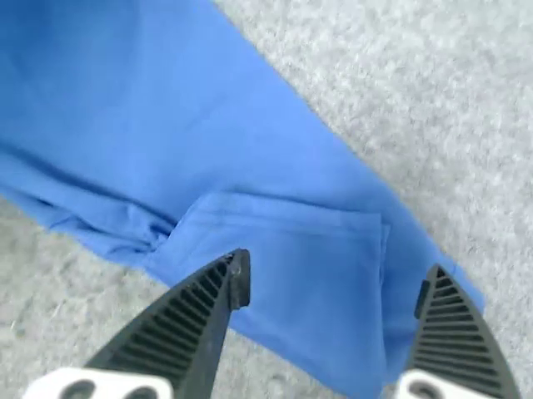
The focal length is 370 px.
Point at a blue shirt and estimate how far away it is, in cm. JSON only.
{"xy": [275, 250], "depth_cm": 20.0}
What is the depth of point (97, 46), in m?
0.19
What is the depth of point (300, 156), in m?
0.22
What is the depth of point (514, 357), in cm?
25.2
